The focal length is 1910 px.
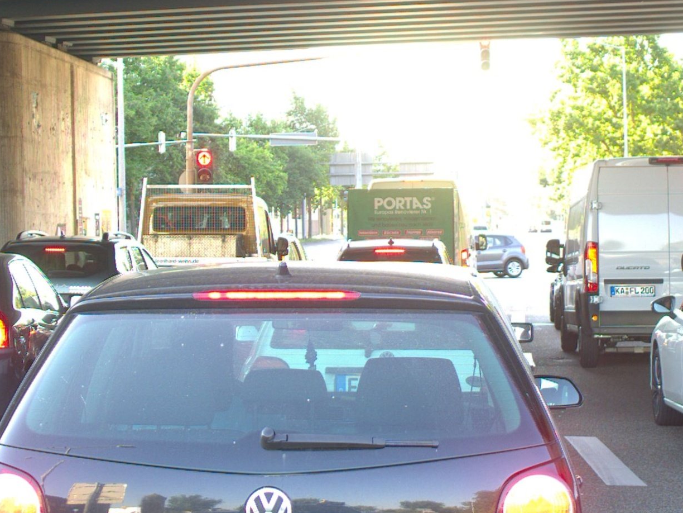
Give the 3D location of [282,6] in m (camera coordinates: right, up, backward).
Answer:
(-0.92, 3.89, -29.98)

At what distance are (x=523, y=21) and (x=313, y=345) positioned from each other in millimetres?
28996

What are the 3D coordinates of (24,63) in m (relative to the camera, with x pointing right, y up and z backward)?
(-5.04, 3.04, -30.34)

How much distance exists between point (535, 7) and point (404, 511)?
89.5ft

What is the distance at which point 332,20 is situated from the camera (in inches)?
1292

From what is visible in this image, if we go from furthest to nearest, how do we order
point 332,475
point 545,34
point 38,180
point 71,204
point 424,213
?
point 545,34, point 71,204, point 38,180, point 424,213, point 332,475

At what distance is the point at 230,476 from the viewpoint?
433cm

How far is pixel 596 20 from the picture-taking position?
33693 mm

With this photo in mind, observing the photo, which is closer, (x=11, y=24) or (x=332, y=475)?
(x=332, y=475)

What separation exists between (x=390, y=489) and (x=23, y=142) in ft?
87.3

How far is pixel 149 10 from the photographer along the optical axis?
30328 mm

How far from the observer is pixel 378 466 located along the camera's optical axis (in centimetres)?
442

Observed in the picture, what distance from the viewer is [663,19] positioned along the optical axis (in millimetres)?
33528

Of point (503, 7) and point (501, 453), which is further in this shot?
point (503, 7)

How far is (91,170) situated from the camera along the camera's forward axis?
34626 mm

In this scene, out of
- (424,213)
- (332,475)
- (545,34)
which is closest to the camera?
(332,475)

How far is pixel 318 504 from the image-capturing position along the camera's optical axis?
4.32 m

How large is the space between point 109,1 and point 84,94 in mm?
3801

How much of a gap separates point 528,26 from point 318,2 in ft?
18.6

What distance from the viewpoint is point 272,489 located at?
14.5 feet

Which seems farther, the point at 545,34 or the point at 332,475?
the point at 545,34

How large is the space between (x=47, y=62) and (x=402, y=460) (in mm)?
27600

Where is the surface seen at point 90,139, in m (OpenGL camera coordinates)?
(-4.55, 2.10, -34.61)
